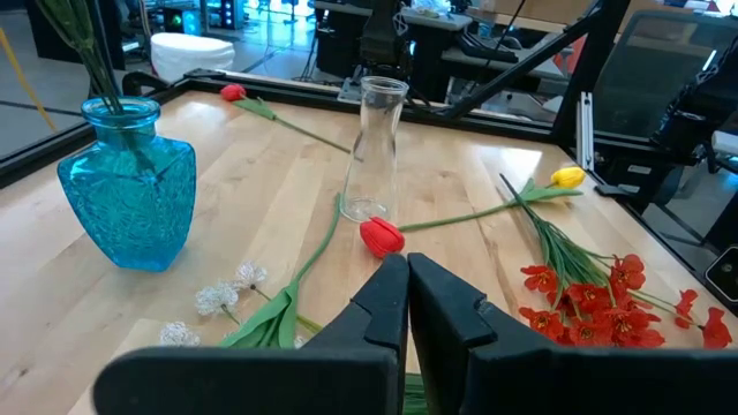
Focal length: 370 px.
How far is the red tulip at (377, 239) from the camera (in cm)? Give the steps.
Physical size: about 3.1 cm
Edge pixels: (369, 248), (392, 225)
Apparent size = sqrt((392 - 369)^2 + (248 - 225)^2) = 33 px
Depth = focal length * physical size / apparent size = 370 * 3.1 / 33 = 34.8 cm
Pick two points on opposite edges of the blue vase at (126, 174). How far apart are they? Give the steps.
Physical size: about 13.0 cm
Edge pixels: (126, 97), (126, 266)
Apparent size = 266 - 97 = 169 px
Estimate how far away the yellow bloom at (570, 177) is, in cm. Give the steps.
Physical size: about 4.9 cm
Edge pixels: (551, 177), (584, 177)
Apparent size = 584 - 551 = 33 px
Depth = focal length * physical size / apparent size = 370 * 4.9 / 33 = 54.9 cm
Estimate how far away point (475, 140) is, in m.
0.695
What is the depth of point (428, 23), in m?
1.126
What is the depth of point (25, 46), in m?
3.509
